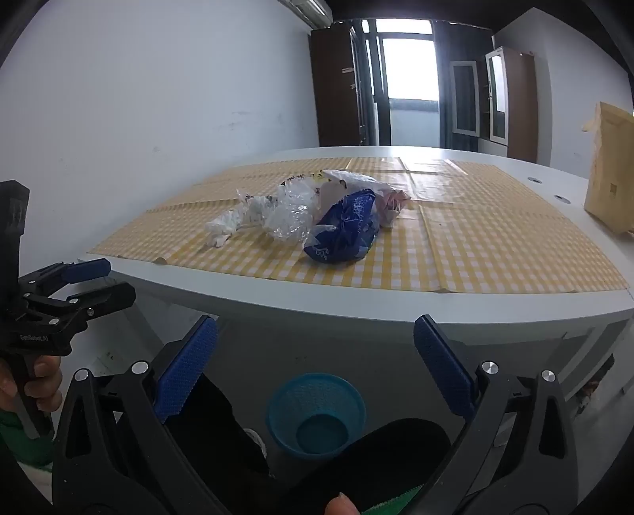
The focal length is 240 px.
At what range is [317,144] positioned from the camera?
95.39 inches

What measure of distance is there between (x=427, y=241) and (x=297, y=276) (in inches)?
7.40

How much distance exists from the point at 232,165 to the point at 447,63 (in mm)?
3195

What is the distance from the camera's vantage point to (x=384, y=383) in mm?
825

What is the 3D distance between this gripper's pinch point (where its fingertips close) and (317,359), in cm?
94.2

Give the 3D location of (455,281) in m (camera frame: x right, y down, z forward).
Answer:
(0.157, 0.033, 0.238)

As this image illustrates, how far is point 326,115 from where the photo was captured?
7.490ft

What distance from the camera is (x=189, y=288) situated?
0.910ft

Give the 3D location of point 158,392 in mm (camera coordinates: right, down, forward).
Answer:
(-51, 46, 57)

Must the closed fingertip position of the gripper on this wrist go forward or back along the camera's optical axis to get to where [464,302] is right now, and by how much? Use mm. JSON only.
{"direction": "forward", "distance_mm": 80}

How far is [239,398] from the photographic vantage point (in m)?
0.817

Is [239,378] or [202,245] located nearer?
[202,245]

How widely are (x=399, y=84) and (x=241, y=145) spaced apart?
117.20 inches

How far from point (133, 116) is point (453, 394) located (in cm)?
98.2

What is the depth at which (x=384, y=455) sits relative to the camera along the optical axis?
0.796 feet

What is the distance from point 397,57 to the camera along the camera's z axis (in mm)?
2557

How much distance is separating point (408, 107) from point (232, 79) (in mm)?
2945

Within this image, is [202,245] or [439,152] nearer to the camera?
[202,245]

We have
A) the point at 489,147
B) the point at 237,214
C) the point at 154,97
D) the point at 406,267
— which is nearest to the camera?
the point at 406,267

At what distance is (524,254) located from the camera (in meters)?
0.256

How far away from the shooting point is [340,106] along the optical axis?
219.2 cm

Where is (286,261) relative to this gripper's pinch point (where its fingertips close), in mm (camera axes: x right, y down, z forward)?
(-38, -24, 182)

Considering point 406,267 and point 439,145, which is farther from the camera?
point 439,145

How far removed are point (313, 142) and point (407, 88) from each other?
1.959 metres

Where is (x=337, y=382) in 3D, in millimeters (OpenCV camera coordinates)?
(66, 381, 633)

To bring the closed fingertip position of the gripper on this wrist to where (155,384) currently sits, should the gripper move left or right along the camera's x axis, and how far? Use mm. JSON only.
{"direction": "left", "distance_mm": 54}

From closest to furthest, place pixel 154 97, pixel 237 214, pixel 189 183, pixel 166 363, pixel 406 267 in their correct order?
pixel 166 363 < pixel 406 267 < pixel 237 214 < pixel 154 97 < pixel 189 183
